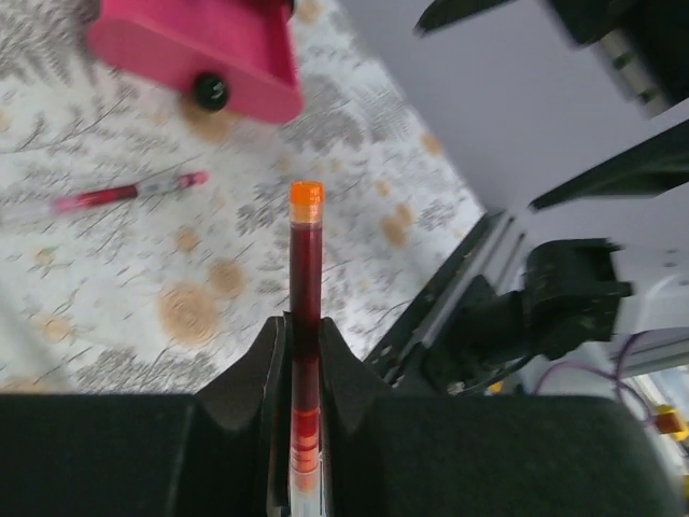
| sensor-to-pixel (x=159, y=74) distance | 346 mm |
| pixel (x=114, y=66) to pixel (x=410, y=168) straight line | 358 mm |
| estimated 3D distance, pixel (x=159, y=74) to pixel (x=112, y=323) | 202 mm |
| deeper object, pixel (x=114, y=66) vs pixel (x=112, y=323) | Pixel (x=114, y=66) |
| distance camera to pixel (x=315, y=95) | 509 mm |
| pixel (x=410, y=168) camera depth | 583 mm |
